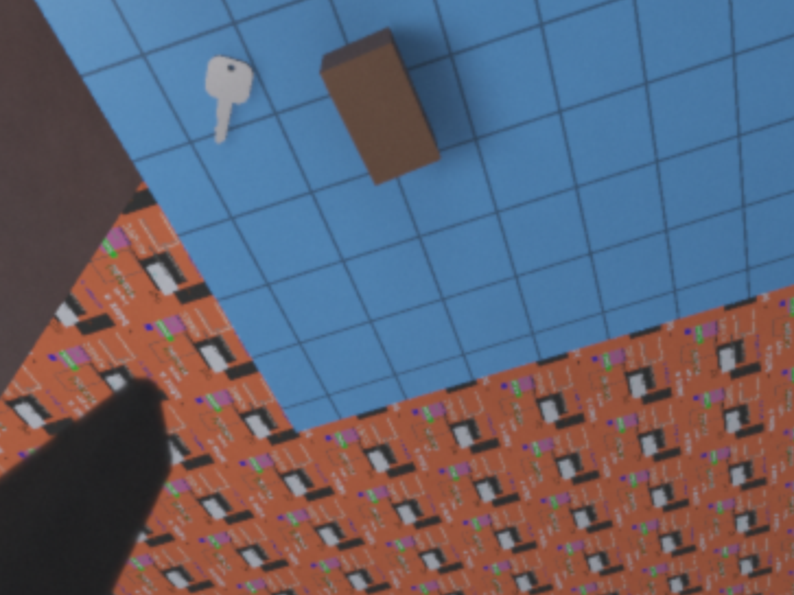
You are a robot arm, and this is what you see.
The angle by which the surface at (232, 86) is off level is 0 deg.
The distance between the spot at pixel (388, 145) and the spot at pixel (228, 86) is 9.6 cm.
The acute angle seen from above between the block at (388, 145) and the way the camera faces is 20 deg.
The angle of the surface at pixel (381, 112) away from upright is 90 deg.
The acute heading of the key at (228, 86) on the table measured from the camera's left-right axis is 73 deg.
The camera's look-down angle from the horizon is 55 deg.
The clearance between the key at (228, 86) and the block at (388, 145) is 4.0 cm.
